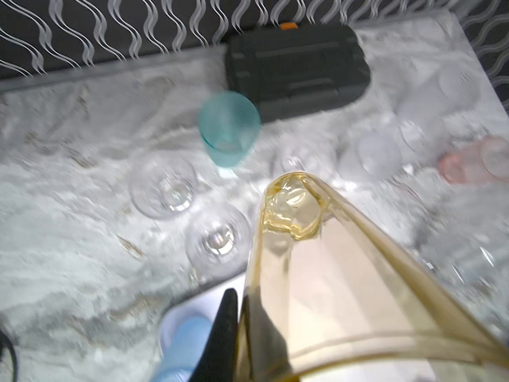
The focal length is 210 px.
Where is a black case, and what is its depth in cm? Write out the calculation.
Location: (300, 70)
Endpoints: (228, 83), (363, 55)
Size in the image = sqrt((363 - 228)^2 + (83 - 55)^2) = 138 px
Real size ≈ 24.4 cm
Depth = focal length * real size / size in the image = 210 * 24.4 / 138 = 37.1 cm
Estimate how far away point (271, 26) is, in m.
0.452
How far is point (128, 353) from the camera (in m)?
0.303
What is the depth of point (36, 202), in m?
0.328
